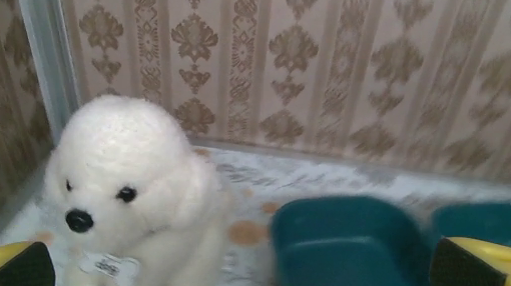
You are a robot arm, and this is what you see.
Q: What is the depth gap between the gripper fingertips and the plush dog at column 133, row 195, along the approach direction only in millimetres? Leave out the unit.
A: 165
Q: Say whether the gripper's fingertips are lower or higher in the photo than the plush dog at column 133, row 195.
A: lower
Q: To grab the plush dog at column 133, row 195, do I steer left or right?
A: left
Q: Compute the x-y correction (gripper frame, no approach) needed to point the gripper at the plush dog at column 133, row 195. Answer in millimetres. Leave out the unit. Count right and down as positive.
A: -76, 108
